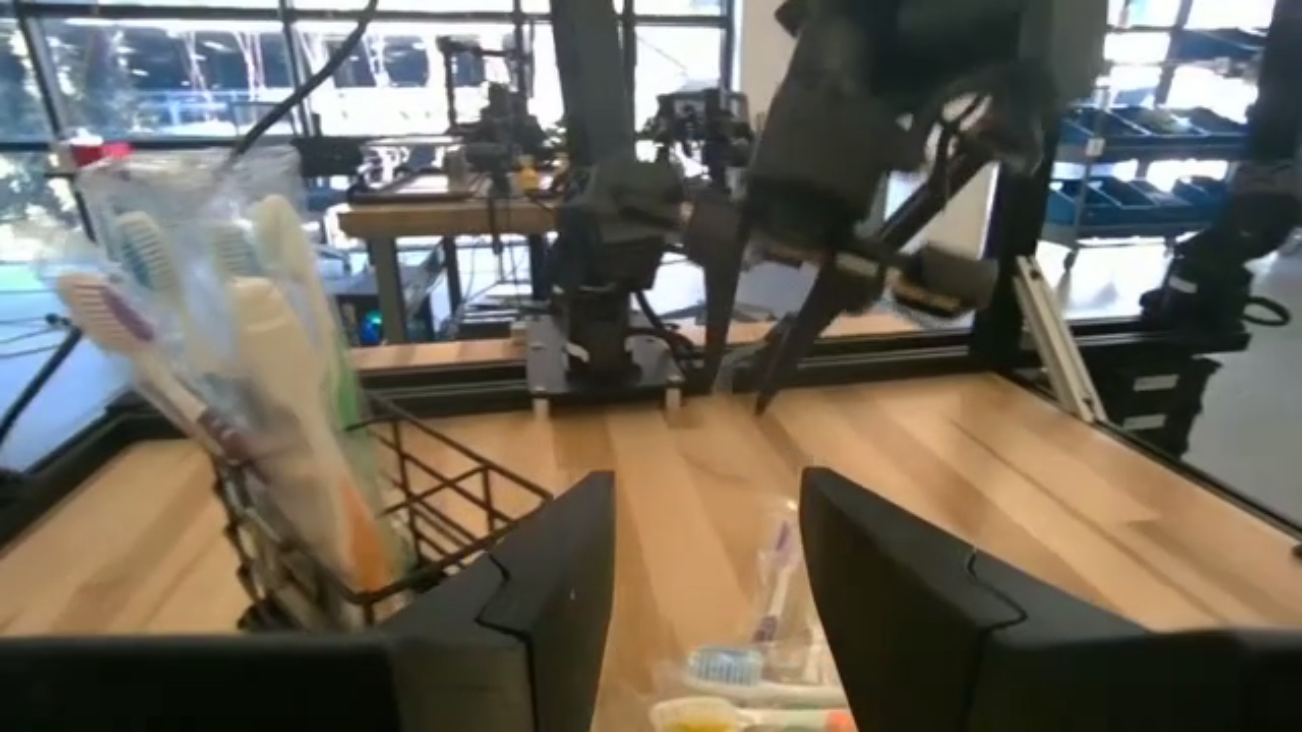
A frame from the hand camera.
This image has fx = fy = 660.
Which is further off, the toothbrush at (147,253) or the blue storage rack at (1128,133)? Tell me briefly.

The blue storage rack, by depth.

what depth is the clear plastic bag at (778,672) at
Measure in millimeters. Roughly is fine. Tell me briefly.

Somewhere near 281 millimetres.

